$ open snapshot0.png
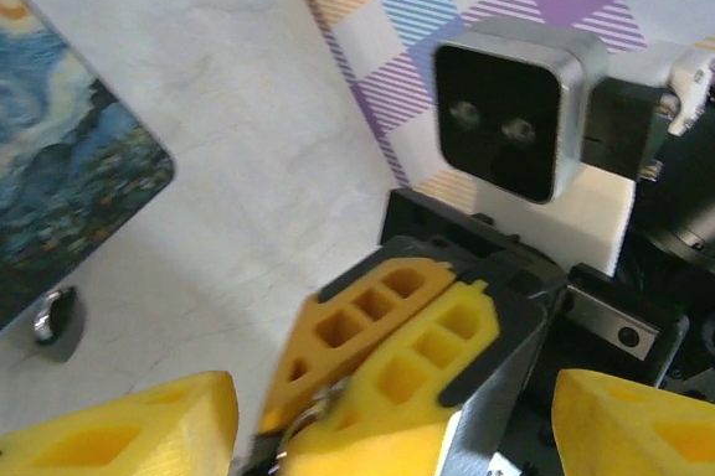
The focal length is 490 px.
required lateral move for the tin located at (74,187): left
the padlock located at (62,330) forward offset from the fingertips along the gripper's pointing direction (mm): 117
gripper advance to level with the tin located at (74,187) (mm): 134
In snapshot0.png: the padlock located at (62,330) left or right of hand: left
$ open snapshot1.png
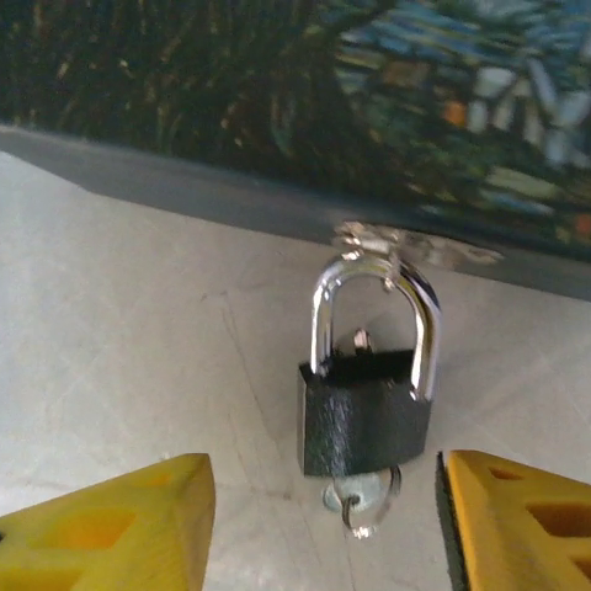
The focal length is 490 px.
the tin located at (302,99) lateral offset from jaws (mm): left 4
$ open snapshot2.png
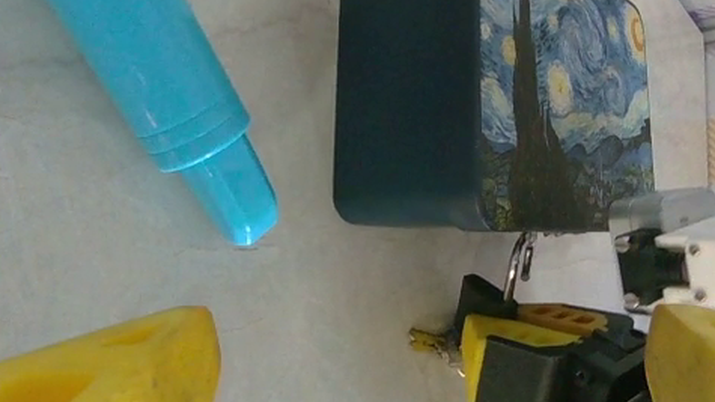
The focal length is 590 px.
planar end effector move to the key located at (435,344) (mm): right 4, down 145
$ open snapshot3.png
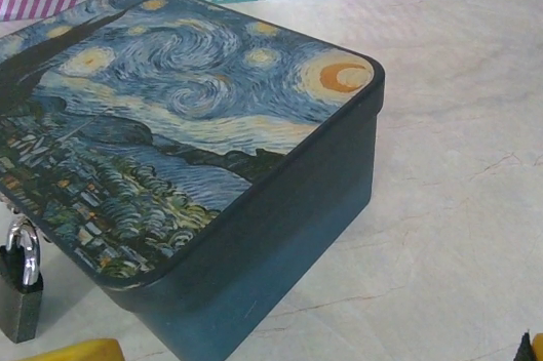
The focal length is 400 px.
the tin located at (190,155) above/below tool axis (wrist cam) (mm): up 29
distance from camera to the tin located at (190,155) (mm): 133
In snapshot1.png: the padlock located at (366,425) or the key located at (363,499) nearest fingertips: padlock
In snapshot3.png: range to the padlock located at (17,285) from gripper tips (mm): 140
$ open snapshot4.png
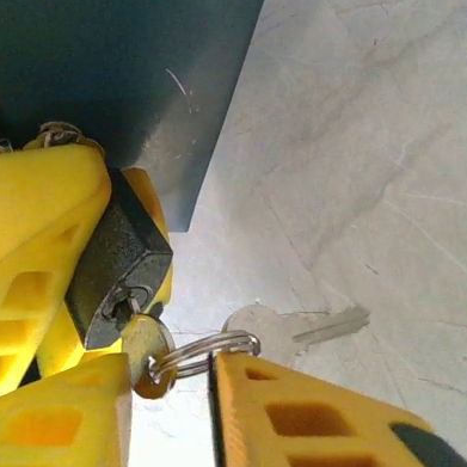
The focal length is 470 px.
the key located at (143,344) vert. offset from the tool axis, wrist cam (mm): up 5
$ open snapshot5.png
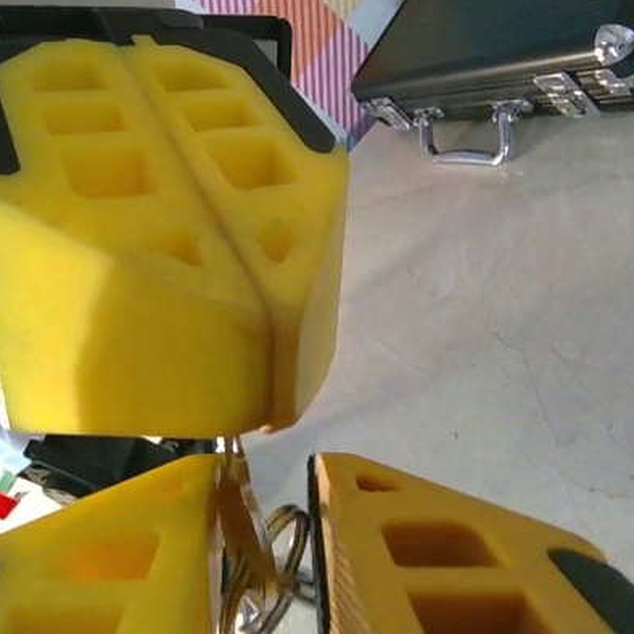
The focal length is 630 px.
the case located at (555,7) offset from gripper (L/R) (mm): right 184
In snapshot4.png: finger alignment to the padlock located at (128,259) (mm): left 9, up 20
